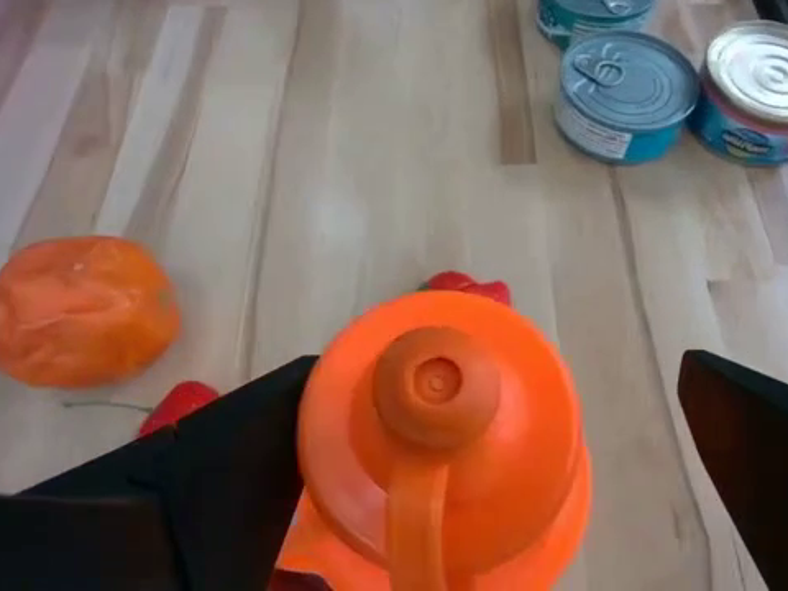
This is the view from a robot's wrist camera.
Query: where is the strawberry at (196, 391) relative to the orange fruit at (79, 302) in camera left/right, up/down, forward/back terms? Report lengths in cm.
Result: right 4.2; down 4.0; forward 1.6
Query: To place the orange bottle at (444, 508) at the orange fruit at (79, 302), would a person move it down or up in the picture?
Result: up
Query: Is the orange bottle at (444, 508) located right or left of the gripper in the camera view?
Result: left
